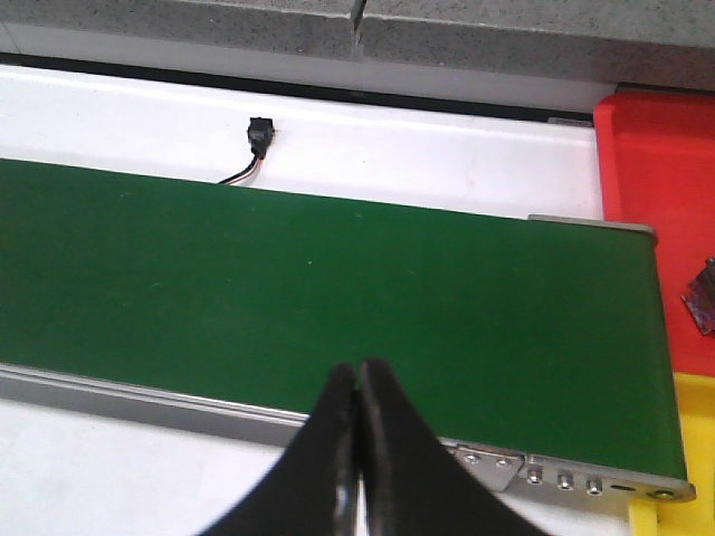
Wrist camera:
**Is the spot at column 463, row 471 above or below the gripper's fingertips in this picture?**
below

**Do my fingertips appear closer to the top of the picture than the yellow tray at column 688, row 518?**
yes

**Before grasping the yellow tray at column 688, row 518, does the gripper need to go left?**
no

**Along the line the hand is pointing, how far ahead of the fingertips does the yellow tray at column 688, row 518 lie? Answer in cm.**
14.6

